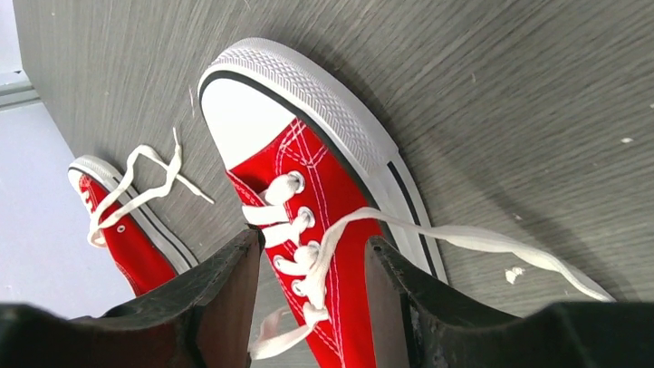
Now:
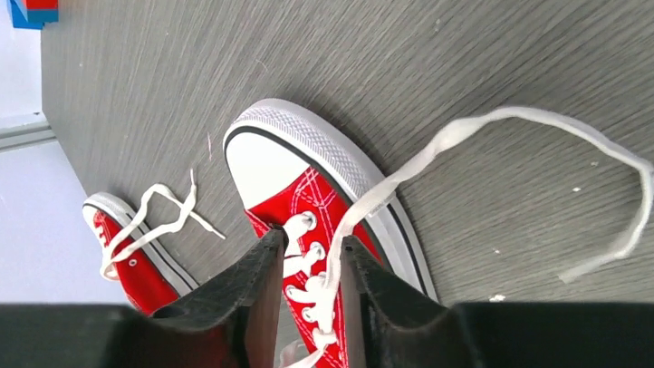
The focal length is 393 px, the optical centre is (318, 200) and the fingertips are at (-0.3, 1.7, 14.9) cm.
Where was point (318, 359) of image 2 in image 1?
[307, 334]
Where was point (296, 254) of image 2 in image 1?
[283, 220]
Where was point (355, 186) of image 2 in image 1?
[349, 140]
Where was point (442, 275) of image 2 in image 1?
[451, 244]
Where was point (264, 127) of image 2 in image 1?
[243, 71]
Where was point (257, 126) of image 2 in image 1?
[235, 70]
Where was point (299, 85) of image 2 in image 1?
[286, 23]
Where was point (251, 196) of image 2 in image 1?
[231, 154]
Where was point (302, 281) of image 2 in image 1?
[290, 251]
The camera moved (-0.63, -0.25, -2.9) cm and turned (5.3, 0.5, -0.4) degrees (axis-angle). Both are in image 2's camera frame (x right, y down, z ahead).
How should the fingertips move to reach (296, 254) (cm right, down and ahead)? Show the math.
In image 1: (283, 220)
Lens distortion: small
Corrected for the turn = (283, 220) rotated by (-5.3, -0.5, 0.4) degrees = (279, 256)
Parallax in x = 279 − 296 = -17 px
Pixels from centre = 279 − 318 = -39 px
Depth = (focal length × move right − pixels from centre × move ahead) ÷ parallax = (393 × (-0.63) − (-39) × (-2.9)) ÷ (-17) = (-247.59 − 113.1) ÷ (-17) = -360.69 ÷ (-17) = 21.2 cm
Right of the camera = (x − centre x) × depth ÷ focal length = (296 − 318) × 21.2 ÷ 393 = -1.2 cm
Down from the camera = (y − centre y) × depth ÷ focal length = (254 − 200) × 21.2 ÷ 393 = 2.9 cm
From the fingertips = (right, down, depth) − fingertips = (-1.2, 2.9, 21.2) − (-0.3, 1.7, 14.9) = (-0.9, 1.2, 6.3) cm
Between the fingers? no
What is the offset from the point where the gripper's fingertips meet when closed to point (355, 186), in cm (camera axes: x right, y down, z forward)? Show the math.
In image 1: (349, 140)
Lens distortion: small
Corrected for the turn = (349, 140) rotated by (-5.3, -0.5, 0.4) degrees = (346, 177)
Parallax in x = 346 − 355 = -9 px, too small to triangulate
Estimated depth ≈ 19.2 cm
Right of the camera = (x − centre x) × depth ÷ focal length = (355 − 318) × 19.2 ÷ 393 = 1.8 cm
Down from the camera = (y − centre y) × depth ÷ focal length = (186 − 200) × 19.2 ÷ 393 = -0.7 cm
From the fingertips = (right, down, depth) − fingertips = (1.8, -0.7, 19.2) − (-0.3, 1.7, 14.9) = (2.1, -2.4, 4.3) cm
Between the fingers? no
